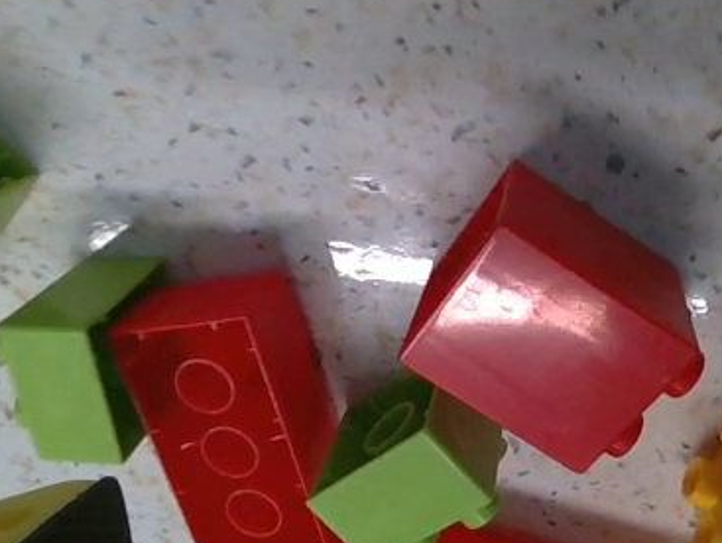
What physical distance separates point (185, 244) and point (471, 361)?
0.239 ft

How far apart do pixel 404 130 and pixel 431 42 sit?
1.8 cm

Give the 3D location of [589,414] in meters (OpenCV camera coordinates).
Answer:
(0.038, 0.023, 0.126)

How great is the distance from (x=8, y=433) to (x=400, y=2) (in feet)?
0.497

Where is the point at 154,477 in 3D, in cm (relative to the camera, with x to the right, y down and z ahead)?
(-5.2, 5.2, 20.2)

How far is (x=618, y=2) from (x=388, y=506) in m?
0.099

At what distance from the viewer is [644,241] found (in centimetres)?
14.3

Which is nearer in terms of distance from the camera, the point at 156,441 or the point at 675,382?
the point at 675,382

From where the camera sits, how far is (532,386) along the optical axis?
12.6 cm

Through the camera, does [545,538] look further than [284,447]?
Yes

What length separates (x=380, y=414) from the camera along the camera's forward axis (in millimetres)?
167

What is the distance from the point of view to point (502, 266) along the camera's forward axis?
0.118m

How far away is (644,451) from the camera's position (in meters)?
0.163

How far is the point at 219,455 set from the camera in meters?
0.164

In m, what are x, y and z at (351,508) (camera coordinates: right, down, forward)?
(-0.002, 0.045, 0.148)

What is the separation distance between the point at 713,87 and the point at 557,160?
30 mm

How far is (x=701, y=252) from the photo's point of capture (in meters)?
0.141

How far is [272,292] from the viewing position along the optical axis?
15.8 cm

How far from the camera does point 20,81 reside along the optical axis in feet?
0.531

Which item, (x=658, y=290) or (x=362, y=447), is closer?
(x=658, y=290)

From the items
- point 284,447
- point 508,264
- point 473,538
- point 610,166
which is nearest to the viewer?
point 508,264

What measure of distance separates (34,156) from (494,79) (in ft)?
0.327

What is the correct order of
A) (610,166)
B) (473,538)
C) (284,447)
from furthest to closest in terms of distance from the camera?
(473,538)
(284,447)
(610,166)
